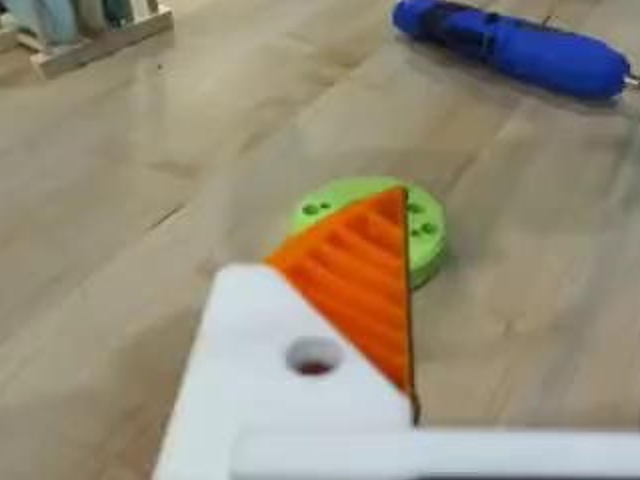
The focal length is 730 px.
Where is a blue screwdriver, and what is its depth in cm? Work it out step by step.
Location: (555, 59)
Edge pixels: (514, 77), (529, 23)
Size in pixels = √((529 − 514)² + (77 − 23)²) = 56 px
True size ≈ 4.4 cm
Distance = focal length × true size / size in pixels = 730 × 4.4 / 56 = 57.4 cm
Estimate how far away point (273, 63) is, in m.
0.598
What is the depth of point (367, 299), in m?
0.151
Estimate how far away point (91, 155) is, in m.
0.482
